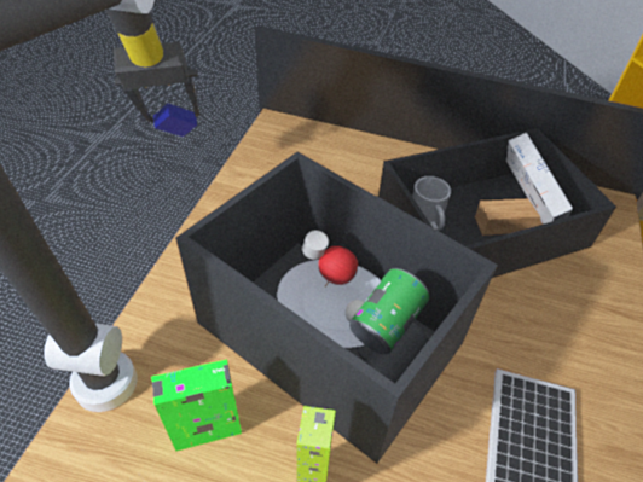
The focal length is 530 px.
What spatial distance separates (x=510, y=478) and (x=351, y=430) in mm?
240

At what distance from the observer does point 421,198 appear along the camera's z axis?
1.030m

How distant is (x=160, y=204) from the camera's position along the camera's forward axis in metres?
2.289

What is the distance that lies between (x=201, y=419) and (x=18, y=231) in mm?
339

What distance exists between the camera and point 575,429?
79.9 centimetres

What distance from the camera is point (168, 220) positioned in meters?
2.231

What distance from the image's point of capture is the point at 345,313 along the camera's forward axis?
84.4cm

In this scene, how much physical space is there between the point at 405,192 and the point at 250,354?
16.00 inches

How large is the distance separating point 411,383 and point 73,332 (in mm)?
426

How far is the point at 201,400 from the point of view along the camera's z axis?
2.256ft

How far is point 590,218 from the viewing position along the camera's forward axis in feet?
3.198

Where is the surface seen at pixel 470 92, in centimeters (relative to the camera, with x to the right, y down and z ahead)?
(32.7, -32.6, 113.4)

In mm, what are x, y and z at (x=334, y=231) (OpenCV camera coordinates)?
(24, -18, 942)

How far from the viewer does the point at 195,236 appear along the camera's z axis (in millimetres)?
774

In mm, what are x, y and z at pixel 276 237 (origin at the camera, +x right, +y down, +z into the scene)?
(-81, -7, 965)

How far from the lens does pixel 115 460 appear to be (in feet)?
2.531
